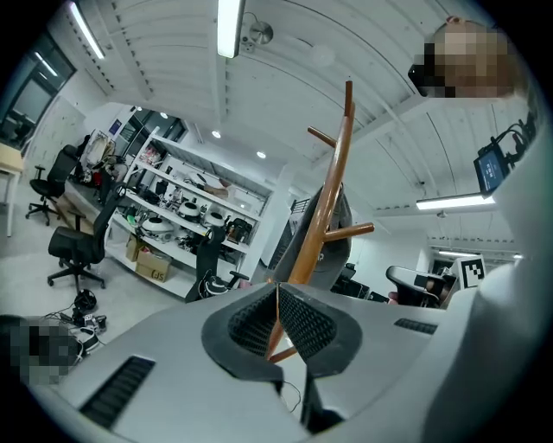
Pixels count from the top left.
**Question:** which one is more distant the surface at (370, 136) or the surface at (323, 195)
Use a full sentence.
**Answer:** Comparing the surface at (323, 195) and the surface at (370, 136), the more distant object is the surface at (370, 136).

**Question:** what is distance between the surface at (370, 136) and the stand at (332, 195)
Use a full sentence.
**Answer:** Going straight from the surface at (370, 136) to the stand at (332, 195) covers 64 inches.

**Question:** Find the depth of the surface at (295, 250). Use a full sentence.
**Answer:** Relative to the camera, the surface at (295, 250) sits at a depth of 11 inches.

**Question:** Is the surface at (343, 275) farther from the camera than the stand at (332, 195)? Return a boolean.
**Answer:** true

